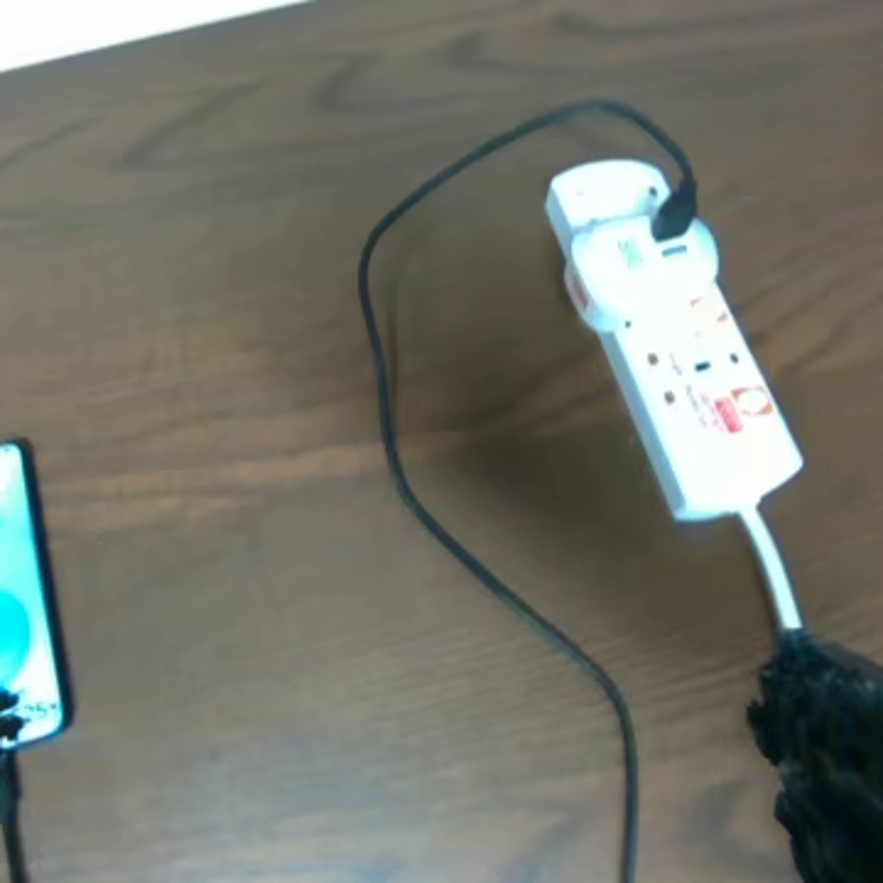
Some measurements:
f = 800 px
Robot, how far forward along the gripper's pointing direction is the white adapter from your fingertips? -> approximately 31.9cm
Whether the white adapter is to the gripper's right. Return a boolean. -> true
